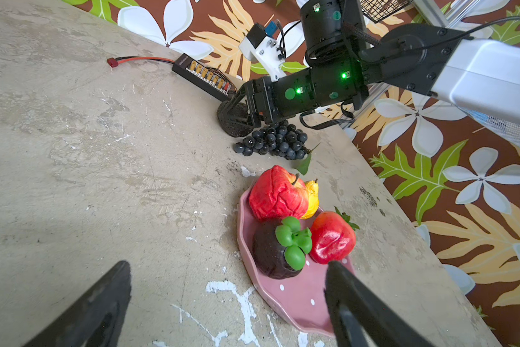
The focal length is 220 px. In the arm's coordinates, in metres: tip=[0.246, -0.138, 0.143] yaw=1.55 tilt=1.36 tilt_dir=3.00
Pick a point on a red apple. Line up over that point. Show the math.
Red apple: at (278, 197)
Where the gripper would land: (144, 339)
Error right in the picture ≈ 0.109 m
Error up in the picture ≈ 0.127 m
Picture right, in the arm's axes = (cos(yaw), sin(yaw)) = (cos(1.55), sin(1.55)) = (0.021, 1.000)
Picture up, in the arm's axes = (-sin(yaw), cos(yaw)) = (-1.000, 0.021)
Move = error right * picture right + error up * picture up = 0.109 * (0.021, 1.000) + 0.127 * (-1.000, 0.021) = (-0.125, 0.112) m
New position = tip + move = (0.246, -0.138) + (-0.125, 0.112) = (0.121, -0.026) m
Distance to move = sqrt((-0.125)^2 + 0.112^2) = 0.168 m
Lined up to begin with (within 0.02 m)? 0.168 >= 0.02, so no
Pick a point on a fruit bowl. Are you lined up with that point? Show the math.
Fruit bowl: at (295, 295)
Where the gripper would land: (144, 339)
Error right in the picture ≈ 0.163 m
Error up in the picture ≈ 0.050 m
Picture right, in the arm's axes = (cos(yaw), sin(yaw)) = (cos(1.55), sin(1.55)) = (0.021, 1.000)
Picture up, in the arm's axes = (-sin(yaw), cos(yaw)) = (-1.000, 0.021)
Move = error right * picture right + error up * picture up = 0.163 * (0.021, 1.000) + 0.050 * (-1.000, 0.021) = (-0.047, 0.164) m
New position = tip + move = (0.246, -0.138) + (-0.047, 0.164) = (0.199, 0.026) m
Distance to move = sqrt((-0.047)^2 + 0.164^2) = 0.171 m
Lined up (within 0.02 m)? 0.171 >= 0.02, so no
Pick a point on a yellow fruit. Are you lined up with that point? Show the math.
Yellow fruit: at (312, 185)
Where the gripper would land: (144, 339)
Error right in the picture ≈ 0.177 m
Error up in the picture ≈ 0.169 m
Picture right, in the arm's axes = (cos(yaw), sin(yaw)) = (cos(1.55), sin(1.55)) = (0.021, 1.000)
Picture up, in the arm's axes = (-sin(yaw), cos(yaw)) = (-1.000, 0.021)
Move = error right * picture right + error up * picture up = 0.177 * (0.021, 1.000) + 0.169 * (-1.000, 0.021) = (-0.165, 0.181) m
New position = tip + move = (0.246, -0.138) + (-0.165, 0.181) = (0.081, 0.043) m
Distance to move = sqrt((-0.165)^2 + 0.181^2) = 0.245 m
Lined up (within 0.02 m)? 0.245 >= 0.02, so no
